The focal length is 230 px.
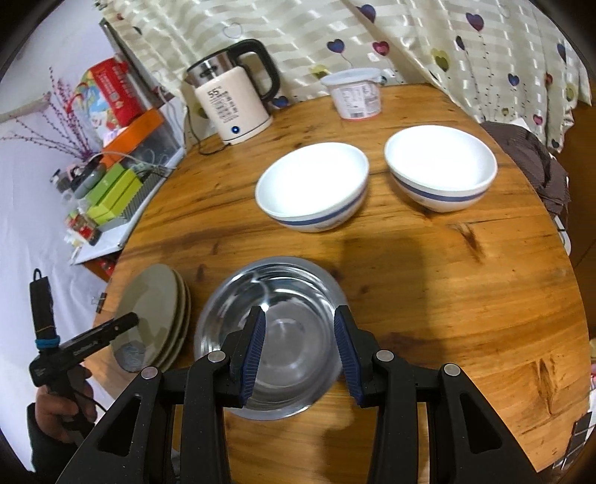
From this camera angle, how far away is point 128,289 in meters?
0.270

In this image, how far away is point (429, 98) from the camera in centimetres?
35.6

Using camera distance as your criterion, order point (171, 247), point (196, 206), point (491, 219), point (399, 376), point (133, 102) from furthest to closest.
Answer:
point (133, 102) > point (196, 206) > point (171, 247) > point (491, 219) > point (399, 376)

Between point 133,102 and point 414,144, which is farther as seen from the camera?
point 133,102

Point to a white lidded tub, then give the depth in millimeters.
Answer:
(356, 93), 317 millimeters

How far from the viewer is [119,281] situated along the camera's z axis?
0.366 meters

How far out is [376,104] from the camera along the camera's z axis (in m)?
0.338

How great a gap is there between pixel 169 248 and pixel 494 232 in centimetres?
44.5

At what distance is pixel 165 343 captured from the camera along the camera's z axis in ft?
0.649

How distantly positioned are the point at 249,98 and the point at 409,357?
0.553m

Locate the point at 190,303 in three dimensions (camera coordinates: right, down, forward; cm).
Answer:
(-12.4, 5.9, 24.0)

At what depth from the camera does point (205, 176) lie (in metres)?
0.451

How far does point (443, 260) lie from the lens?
6.80 inches

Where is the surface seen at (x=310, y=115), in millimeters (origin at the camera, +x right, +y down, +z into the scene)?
(29, -313, 455)

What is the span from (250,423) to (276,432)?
2.5 cm

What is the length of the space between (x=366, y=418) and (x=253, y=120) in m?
0.567

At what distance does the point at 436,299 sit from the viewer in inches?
6.22

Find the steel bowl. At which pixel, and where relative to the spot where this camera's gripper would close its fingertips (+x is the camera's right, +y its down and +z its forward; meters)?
[276,335], offset (-0.020, 0.035, 0.060)

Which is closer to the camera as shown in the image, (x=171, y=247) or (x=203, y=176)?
(x=171, y=247)
